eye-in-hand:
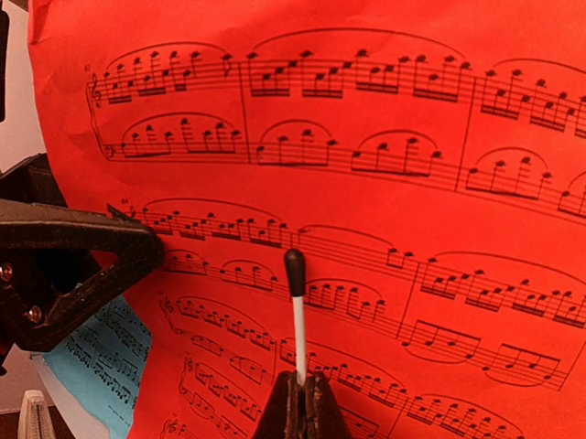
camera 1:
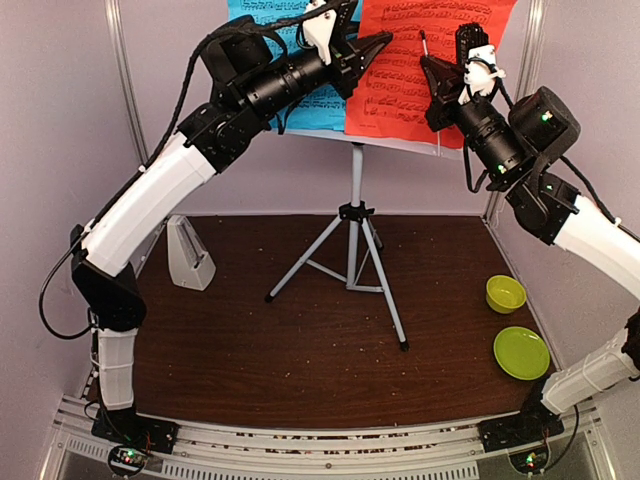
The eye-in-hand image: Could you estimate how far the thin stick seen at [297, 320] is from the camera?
approx. 3.4 inches
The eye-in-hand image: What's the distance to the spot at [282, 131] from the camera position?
approx. 2.9 inches
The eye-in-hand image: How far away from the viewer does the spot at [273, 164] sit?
approx. 3.1 inches
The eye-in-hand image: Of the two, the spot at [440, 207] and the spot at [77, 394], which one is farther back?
the spot at [77, 394]
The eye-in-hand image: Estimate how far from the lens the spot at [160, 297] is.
approx. 4.8 inches
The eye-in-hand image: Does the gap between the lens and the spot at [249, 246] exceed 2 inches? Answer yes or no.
yes
